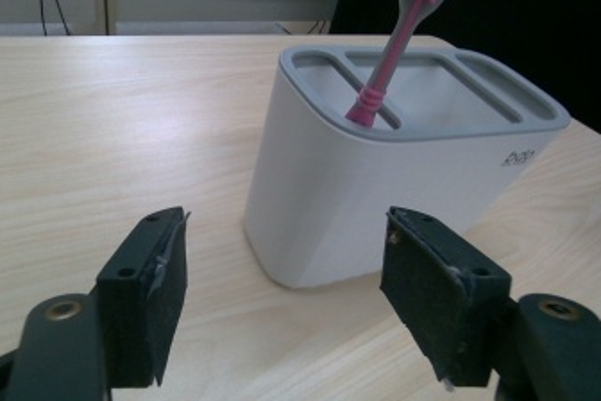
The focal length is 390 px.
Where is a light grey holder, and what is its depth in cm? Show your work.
Pixel: (326, 238)
Edge pixels: (257, 166), (522, 170)
Apparent size = sqrt((522 - 257)^2 + (170 - 166)^2) = 265 px
True size ≈ 13.9 cm
Depth = focal length * true size / apparent size = 390 * 13.9 / 265 = 20.5 cm
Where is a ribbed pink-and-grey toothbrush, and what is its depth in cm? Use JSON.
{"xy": [371, 92], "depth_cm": 13.4}
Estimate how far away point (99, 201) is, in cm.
24.2
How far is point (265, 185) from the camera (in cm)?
20.1
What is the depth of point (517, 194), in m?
0.35
